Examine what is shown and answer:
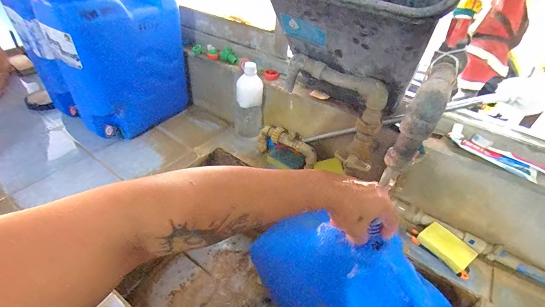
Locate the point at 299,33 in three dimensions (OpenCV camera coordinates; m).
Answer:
(0.050, -0.219, 0.490)

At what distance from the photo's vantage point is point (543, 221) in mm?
548

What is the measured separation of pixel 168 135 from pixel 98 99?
9.92 inches

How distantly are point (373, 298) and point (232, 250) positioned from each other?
457 millimetres

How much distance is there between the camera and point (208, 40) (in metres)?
0.959

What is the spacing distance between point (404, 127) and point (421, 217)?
0.493 m

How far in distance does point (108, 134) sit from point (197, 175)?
0.710 meters

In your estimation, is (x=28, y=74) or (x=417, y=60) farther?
(x=28, y=74)

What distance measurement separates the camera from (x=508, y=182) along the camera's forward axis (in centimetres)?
54.8

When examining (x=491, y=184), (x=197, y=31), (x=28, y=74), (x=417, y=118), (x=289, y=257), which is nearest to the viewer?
(x=417, y=118)

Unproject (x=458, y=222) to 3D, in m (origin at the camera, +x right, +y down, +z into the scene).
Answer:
(0.453, 0.168, 0.654)

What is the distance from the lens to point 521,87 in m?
0.563

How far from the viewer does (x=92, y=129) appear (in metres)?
0.870

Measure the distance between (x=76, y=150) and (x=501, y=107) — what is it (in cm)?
120.1

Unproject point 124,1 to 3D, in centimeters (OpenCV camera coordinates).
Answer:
(-43.2, -44.5, 78.5)

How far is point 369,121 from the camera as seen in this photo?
52.8 centimetres

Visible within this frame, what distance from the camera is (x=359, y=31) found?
0.401 meters

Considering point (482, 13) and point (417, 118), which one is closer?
point (417, 118)

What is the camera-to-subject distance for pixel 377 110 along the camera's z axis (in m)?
0.508

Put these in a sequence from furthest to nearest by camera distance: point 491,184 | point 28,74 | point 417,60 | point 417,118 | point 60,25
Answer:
point 28,74 → point 60,25 → point 491,184 → point 417,60 → point 417,118

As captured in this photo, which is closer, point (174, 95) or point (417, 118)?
point (417, 118)

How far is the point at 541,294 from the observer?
582 mm

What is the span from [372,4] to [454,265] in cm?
56.4
